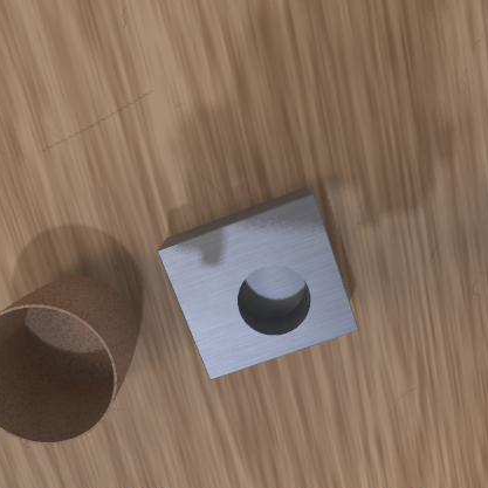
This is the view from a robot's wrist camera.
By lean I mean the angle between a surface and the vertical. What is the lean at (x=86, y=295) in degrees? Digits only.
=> 2
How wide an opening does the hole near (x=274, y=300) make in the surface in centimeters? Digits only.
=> 3.2
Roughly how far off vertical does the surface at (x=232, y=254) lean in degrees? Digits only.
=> 90
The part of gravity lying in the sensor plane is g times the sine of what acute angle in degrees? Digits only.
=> 10
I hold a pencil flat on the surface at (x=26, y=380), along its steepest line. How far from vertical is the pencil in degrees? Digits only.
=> 3
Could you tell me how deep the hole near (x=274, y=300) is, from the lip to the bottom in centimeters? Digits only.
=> 2.5
